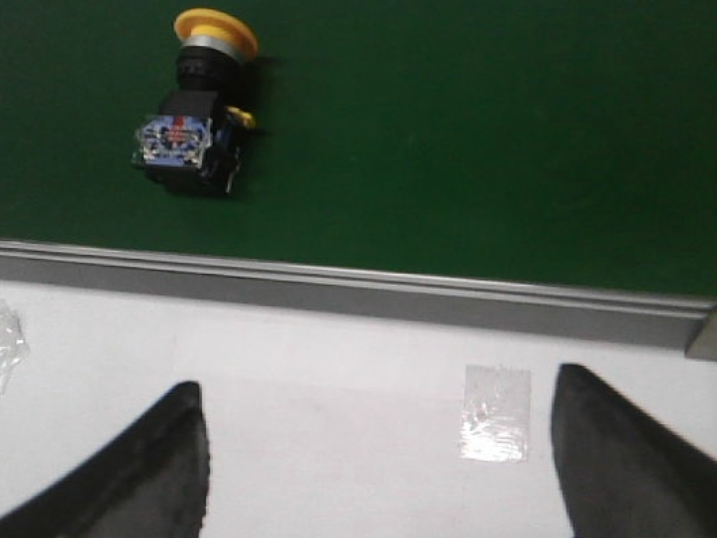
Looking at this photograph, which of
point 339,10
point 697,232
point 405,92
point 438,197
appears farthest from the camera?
point 339,10

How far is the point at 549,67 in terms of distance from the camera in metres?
0.289

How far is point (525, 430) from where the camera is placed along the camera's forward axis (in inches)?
12.18

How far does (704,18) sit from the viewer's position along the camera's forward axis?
0.279 m

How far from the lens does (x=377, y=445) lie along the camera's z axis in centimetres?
32.3

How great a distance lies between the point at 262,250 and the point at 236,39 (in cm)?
10.0

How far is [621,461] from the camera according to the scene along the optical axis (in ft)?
0.284

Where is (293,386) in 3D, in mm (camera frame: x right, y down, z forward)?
(-33, 60, 344)

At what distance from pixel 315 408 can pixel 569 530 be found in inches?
5.05

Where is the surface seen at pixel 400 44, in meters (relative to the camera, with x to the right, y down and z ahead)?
(0.020, -0.107, 0.313)

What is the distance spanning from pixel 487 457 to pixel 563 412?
0.214 metres

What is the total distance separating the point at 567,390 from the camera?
0.104 m

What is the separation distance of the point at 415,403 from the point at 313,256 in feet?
0.305

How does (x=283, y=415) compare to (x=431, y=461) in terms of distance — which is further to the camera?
(x=283, y=415)

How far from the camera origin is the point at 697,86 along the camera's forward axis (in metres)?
0.269

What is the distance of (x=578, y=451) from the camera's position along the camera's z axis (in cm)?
10.1

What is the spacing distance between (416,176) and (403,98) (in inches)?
1.63

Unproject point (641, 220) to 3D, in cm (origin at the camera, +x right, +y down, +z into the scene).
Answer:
(10.9, -1.9, 25.6)

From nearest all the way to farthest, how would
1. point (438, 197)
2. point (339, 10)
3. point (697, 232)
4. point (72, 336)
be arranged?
point (697, 232)
point (438, 197)
point (339, 10)
point (72, 336)

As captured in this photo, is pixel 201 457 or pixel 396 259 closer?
pixel 201 457

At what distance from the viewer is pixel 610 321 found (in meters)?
0.315

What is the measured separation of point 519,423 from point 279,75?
0.661 feet

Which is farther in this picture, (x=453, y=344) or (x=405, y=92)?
(x=453, y=344)
